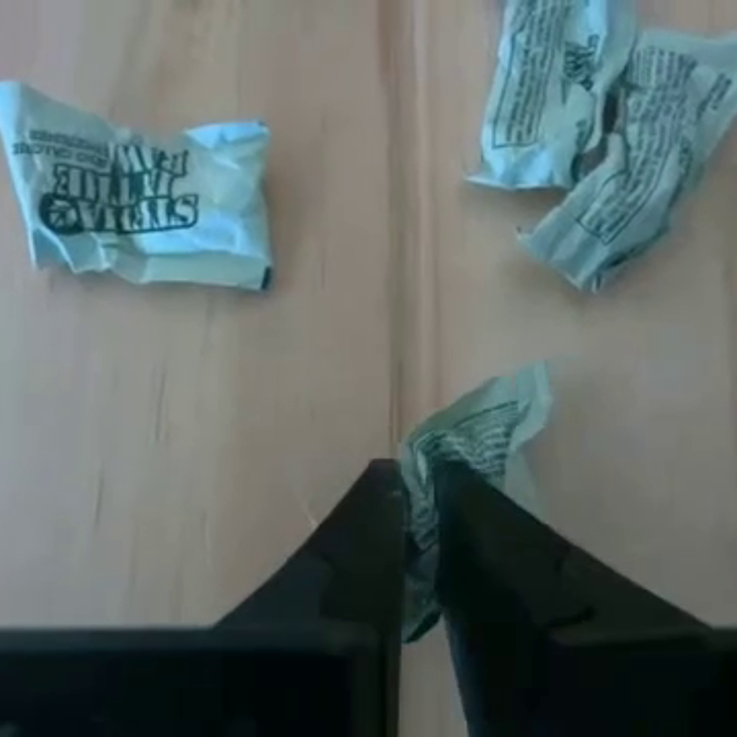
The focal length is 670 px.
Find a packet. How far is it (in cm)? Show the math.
Position in the image: (140, 203)
Opposite edges: (12, 172), (264, 213)
Span in the image = √((264 − 12)² + (213 − 172)²) = 255 px
Actual span ≈ 4.5 cm
Distance = focal length × actual span ÷ span in the image = 670 × 4.5 ÷ 255 = 11.8 cm
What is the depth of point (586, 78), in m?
0.115
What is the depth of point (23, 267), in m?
0.127
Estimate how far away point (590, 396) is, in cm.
11.1
